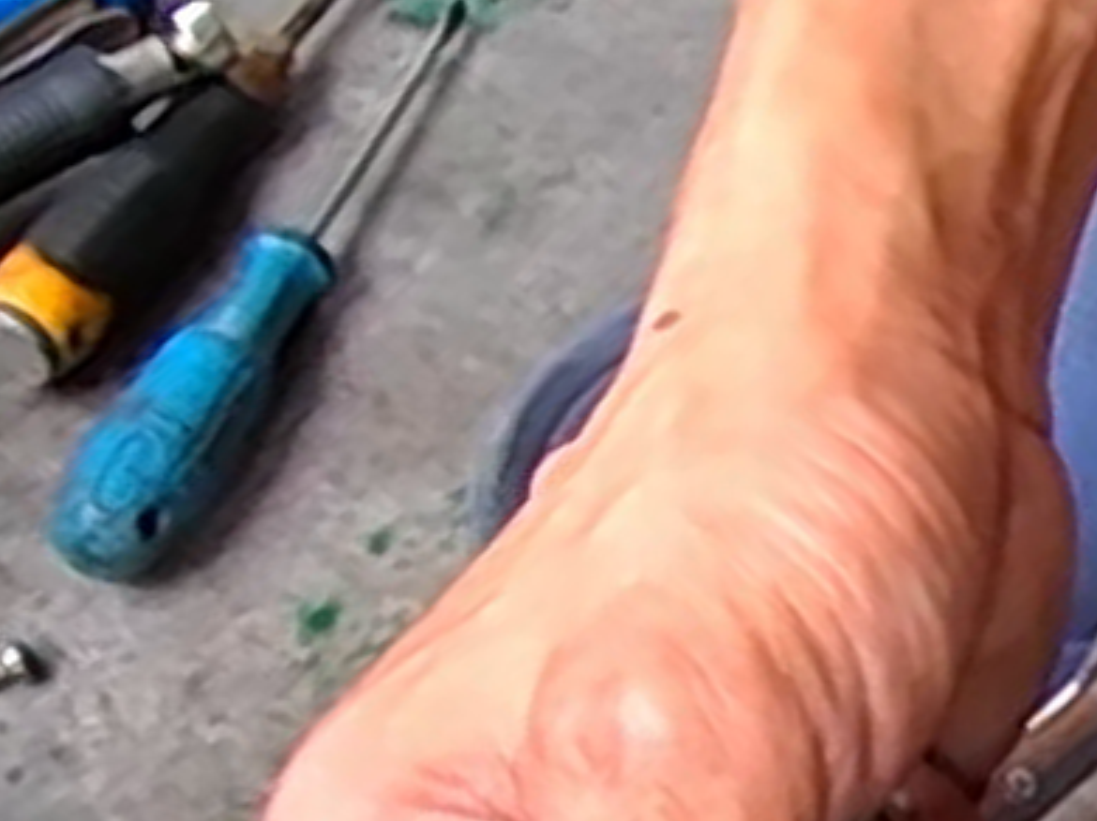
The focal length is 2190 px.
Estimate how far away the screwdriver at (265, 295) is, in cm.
51.6
